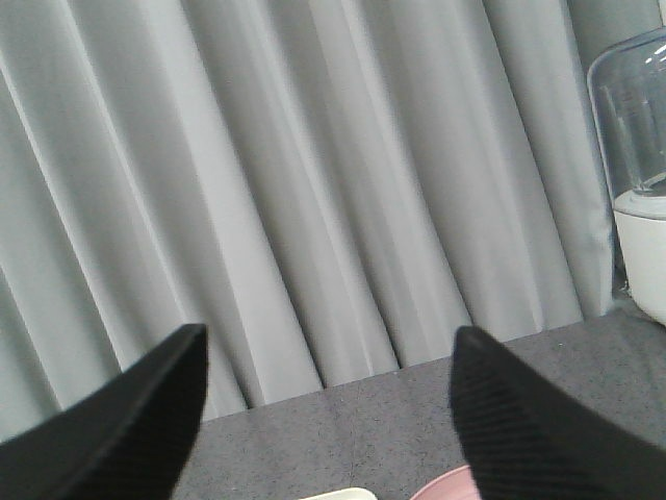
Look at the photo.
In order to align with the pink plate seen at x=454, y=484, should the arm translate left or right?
Right
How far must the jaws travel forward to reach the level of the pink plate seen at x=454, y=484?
About 27.5 centimeters
